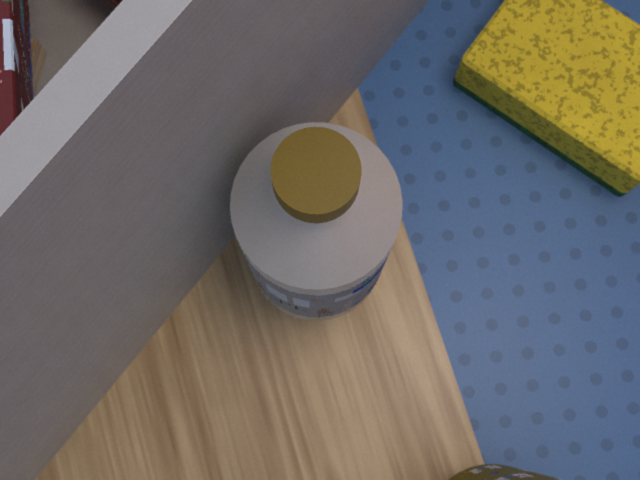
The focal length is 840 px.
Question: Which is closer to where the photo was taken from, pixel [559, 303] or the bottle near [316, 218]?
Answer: bottle near [316, 218]

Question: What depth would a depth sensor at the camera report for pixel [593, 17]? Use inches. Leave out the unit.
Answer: 16.3

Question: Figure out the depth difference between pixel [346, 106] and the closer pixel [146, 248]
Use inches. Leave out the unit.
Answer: 5.0

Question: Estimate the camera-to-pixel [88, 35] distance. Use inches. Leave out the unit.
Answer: 17.4

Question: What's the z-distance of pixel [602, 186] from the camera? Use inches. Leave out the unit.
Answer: 16.8

